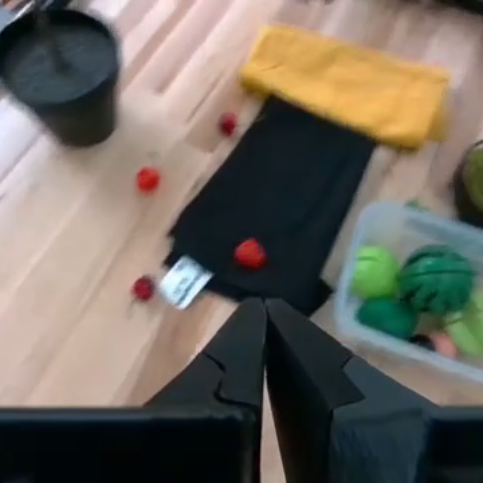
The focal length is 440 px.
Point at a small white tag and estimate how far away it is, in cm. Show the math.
Position in the image: (185, 283)
Endpoints: (167, 300), (198, 265)
Size in pixels = sqrt((198 - 167)**2 + (300 - 265)**2) = 47 px
Physical size ~ 4.5 cm
Depth = focal length * physical size / size in pixels = 440 * 4.5 / 47 = 42.1 cm
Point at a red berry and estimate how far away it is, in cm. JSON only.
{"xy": [251, 251], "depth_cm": 42.1}
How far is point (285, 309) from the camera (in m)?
0.10
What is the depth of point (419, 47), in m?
0.57
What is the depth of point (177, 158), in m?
0.48
